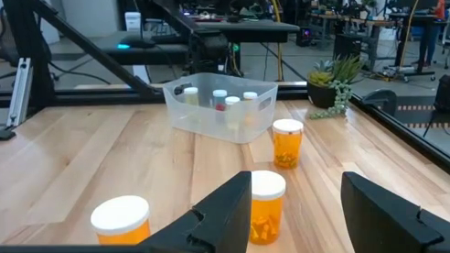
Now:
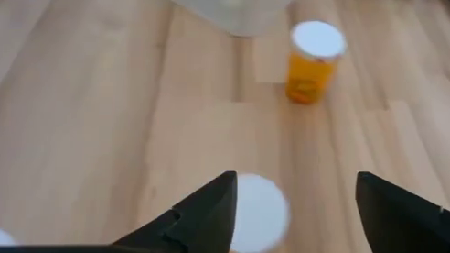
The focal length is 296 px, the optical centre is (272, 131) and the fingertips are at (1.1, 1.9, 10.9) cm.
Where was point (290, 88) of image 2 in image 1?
[277, 161]
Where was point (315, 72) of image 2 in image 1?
[290, 144]
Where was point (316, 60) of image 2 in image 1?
[288, 133]
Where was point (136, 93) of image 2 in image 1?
[178, 174]
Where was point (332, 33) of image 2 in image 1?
[295, 121]
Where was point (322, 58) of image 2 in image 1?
[292, 131]
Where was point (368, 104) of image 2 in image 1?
[328, 165]
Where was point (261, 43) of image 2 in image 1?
[254, 145]
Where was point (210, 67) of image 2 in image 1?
[224, 158]
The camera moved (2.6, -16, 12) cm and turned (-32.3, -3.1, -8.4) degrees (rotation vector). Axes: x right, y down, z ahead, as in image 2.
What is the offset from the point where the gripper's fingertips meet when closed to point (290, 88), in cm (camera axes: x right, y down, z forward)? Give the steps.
In image 1: (277, 161)
Lens distortion: small
Corrected for the turn = (277, 161) rotated by (32.3, 3.1, 8.4) degrees = (303, -14)
Parallax in y = -14 - 88 = -102 px
Pixels from centre = -14 - 131 = -145 px
Depth = (focal length * move down - pixels from centre * move ahead) / parallax = (296 * (-16) - (-145) * 12) / (-102) = (-4736 - (-1740)) / (-102) = -2996 / (-102) = 29.4 cm
Right of the camera = (x - centre x) * depth / focal length = (290 - 272) * 29.4 / 296 = 1.8 cm
Down from the camera = (y - centre y) * depth / focal length = (88 - 131) * 29.4 / 296 = -4.3 cm
From the fingertips = (right, down, depth) - fingertips = (1.8, -4.3, 29.4) - (1.1, 1.9, 10.9) = (0.7, -6.2, 18.5) cm
Between the fingers? no
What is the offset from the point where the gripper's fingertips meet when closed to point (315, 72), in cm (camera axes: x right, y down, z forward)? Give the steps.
In image 1: (290, 144)
Lens distortion: small
Corrected for the turn = (290, 144) rotated by (32.3, 3.1, 8.4) degrees = (322, -34)
Parallax in y = -34 - 72 = -106 px
Pixels from centre = -34 - 131 = -165 px
Depth = (focal length * move down - pixels from centre * move ahead) / parallax = (296 * (-16) - (-165) * 12) / (-106) = (-4736 - (-1980)) / (-106) = -2756 / (-106) = 26.0 cm
Right of the camera = (x - centre x) * depth / focal length = (315 - 272) * 26.0 / 296 = 3.8 cm
Down from the camera = (y - centre y) * depth / focal length = (72 - 131) * 26.0 / 296 = -5.2 cm
From the fingertips = (right, down, depth) - fingertips = (3.8, -5.2, 26.0) - (1.1, 1.9, 10.9) = (2.7, -7.1, 15.1) cm
Between the fingers? no
